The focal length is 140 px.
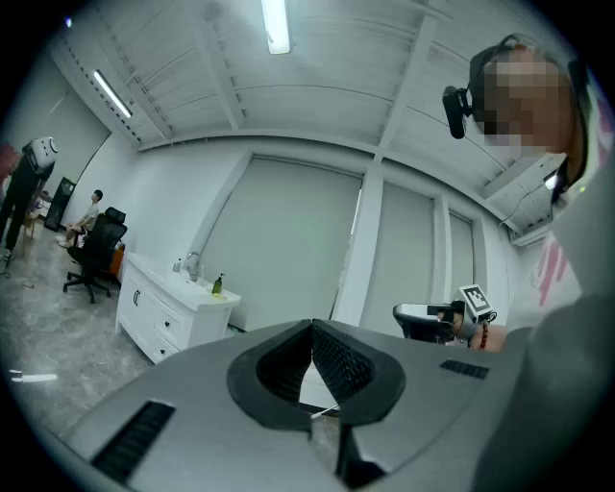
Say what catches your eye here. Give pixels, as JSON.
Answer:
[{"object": "vanity", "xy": [173, 308]}]

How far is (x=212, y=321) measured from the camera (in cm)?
84.3

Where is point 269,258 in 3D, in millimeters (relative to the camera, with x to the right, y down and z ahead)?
(-394, 114, 1422)

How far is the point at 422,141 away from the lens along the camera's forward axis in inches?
47.32

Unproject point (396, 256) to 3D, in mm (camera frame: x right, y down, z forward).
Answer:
(919, 99, 1388)

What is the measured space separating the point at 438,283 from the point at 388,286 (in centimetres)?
61.1

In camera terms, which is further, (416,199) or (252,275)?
(416,199)

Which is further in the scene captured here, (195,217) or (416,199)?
(416,199)

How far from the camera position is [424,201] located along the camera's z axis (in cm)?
156.6

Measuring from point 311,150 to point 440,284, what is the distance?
7.044 feet

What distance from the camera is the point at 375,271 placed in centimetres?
135.2

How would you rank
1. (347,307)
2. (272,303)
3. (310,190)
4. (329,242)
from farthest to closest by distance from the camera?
(310,190)
(329,242)
(272,303)
(347,307)

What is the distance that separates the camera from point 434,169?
1304 millimetres

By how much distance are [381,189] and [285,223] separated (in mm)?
1106

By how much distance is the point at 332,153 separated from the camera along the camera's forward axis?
157.9 cm

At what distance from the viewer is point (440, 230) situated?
1.378 meters

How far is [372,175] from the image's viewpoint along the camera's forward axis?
149.6cm

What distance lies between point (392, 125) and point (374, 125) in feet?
0.948
